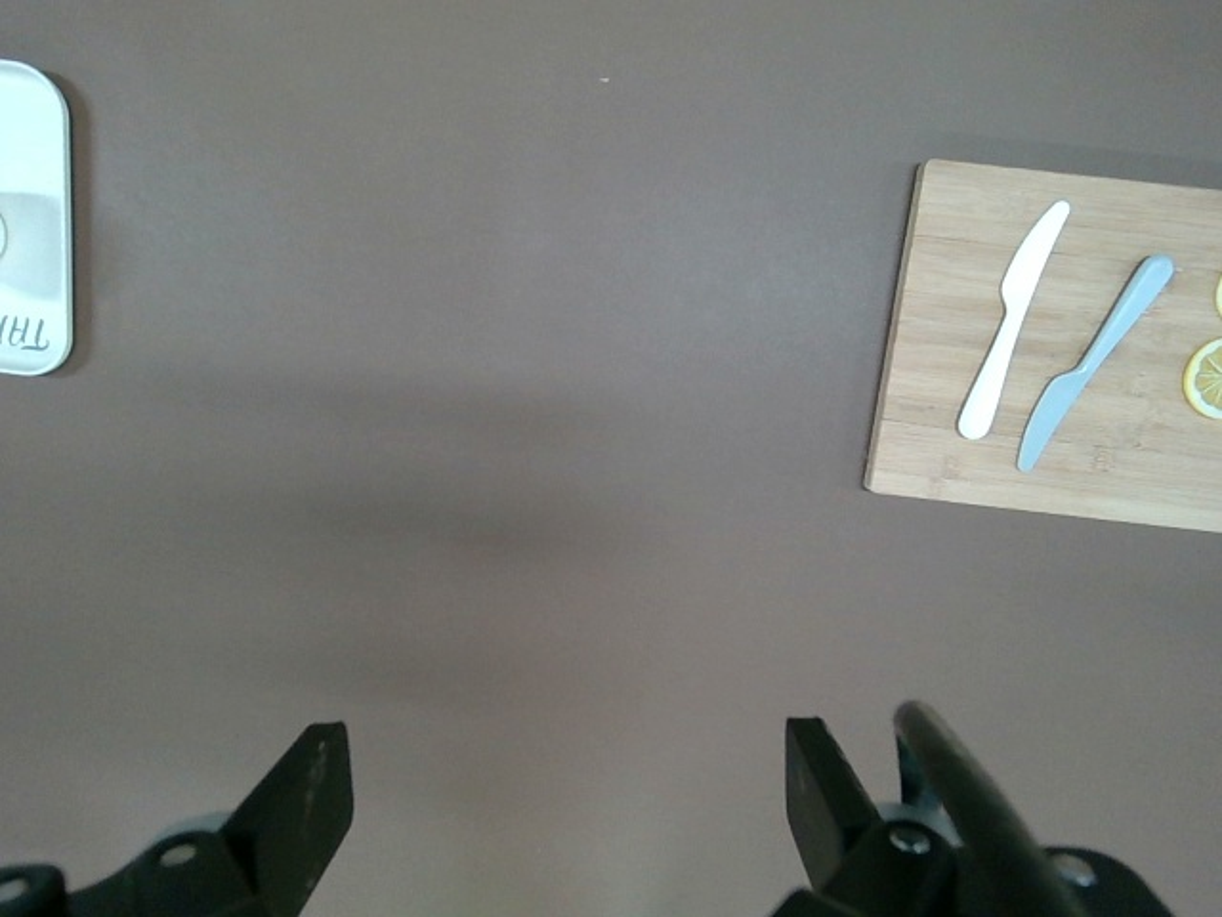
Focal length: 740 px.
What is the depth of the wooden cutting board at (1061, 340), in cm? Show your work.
Physical size ≈ 23.9 cm
Edge pixels: (1043, 510), (1080, 176)
Apparent size = sqrt((1080 - 1043)^2 + (510 - 176)^2) = 336 px
Depth = focal length * physical size / apparent size = 740 * 23.9 / 336 = 52.6 cm
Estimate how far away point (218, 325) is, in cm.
55.4
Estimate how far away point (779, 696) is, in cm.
59.4
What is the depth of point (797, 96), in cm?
51.6
